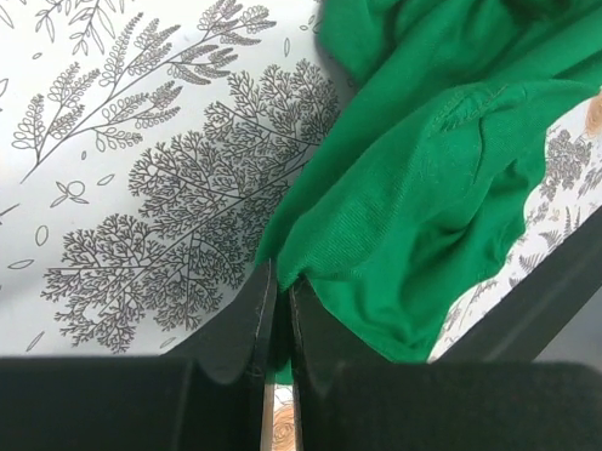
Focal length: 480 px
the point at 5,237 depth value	0.156 m.
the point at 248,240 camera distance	0.220 m.
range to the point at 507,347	0.441 m.
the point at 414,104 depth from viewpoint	0.220 m.
